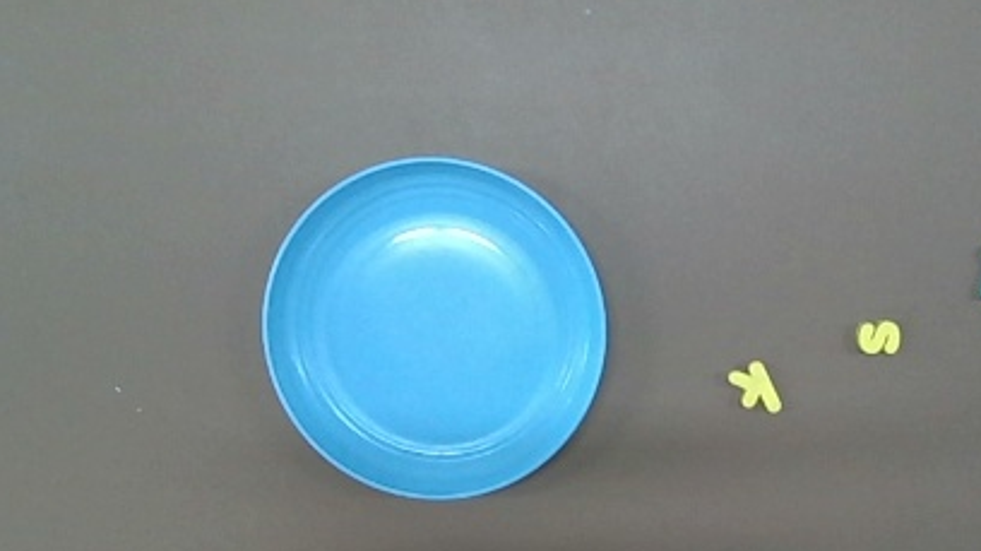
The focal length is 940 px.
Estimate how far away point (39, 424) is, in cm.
57.3
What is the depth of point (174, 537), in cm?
58.3
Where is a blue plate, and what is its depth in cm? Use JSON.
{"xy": [433, 294], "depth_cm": 54.9}
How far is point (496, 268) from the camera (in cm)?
54.5
